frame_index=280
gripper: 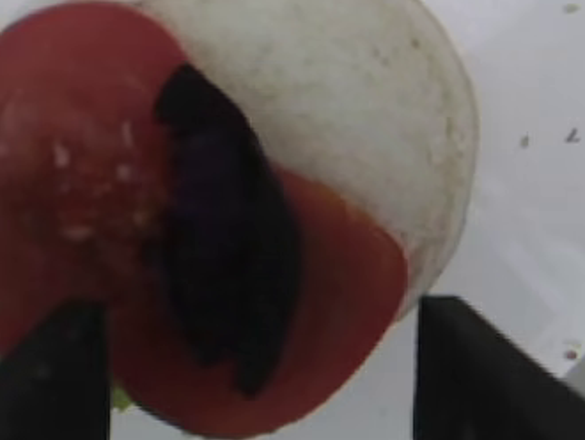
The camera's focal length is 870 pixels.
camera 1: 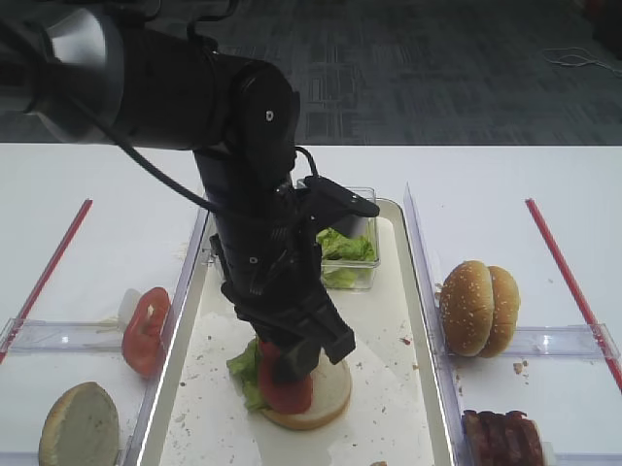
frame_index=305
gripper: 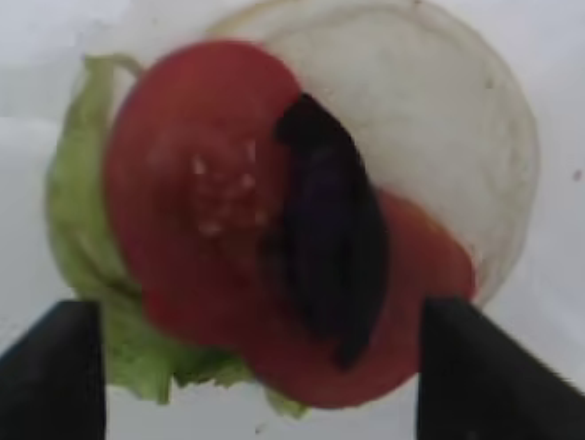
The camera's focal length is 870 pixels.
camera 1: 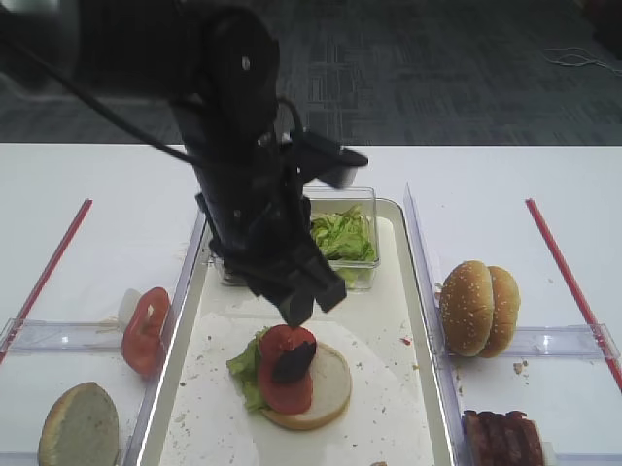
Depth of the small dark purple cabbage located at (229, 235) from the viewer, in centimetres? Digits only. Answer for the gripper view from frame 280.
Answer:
13.8
